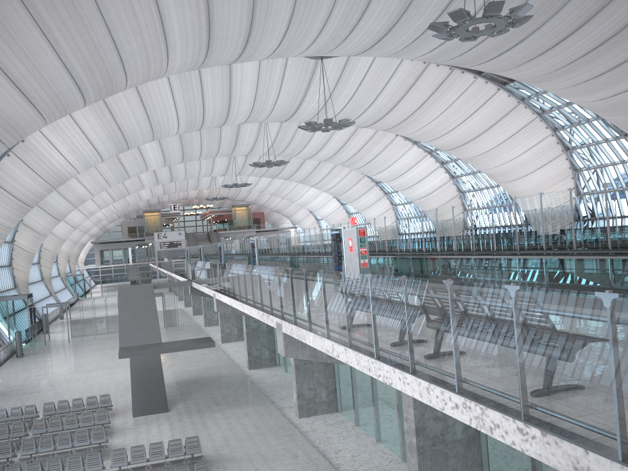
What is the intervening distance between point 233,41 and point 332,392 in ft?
55.5

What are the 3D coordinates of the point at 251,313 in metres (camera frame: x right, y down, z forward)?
(-1.58, 1.97, 15.17)

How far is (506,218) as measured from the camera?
15.1 metres

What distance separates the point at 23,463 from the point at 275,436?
8.26 metres

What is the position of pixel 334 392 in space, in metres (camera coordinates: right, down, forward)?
(0.77, 6.00, 22.89)

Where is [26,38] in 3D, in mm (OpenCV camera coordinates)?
(-10794, -7388, 22434)

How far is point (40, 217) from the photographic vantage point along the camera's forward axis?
191 ft

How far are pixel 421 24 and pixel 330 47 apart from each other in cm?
505

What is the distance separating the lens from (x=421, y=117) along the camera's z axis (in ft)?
165

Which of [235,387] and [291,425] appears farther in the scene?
[235,387]

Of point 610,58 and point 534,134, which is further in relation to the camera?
point 534,134

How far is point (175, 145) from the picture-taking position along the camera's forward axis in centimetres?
6068

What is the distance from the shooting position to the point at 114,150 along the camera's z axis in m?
44.8

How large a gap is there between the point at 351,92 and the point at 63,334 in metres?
32.6

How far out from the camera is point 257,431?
21.0m

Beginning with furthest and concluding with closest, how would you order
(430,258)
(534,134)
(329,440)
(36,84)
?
(534,134) > (36,84) > (329,440) > (430,258)

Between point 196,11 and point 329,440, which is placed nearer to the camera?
point 329,440

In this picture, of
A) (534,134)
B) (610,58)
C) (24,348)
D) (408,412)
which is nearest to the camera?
(408,412)

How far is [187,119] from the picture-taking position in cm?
4519

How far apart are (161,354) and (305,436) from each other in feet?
66.9

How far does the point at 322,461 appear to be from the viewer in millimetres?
17675

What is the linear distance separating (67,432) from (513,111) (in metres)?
41.5

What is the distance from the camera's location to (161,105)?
42.1m
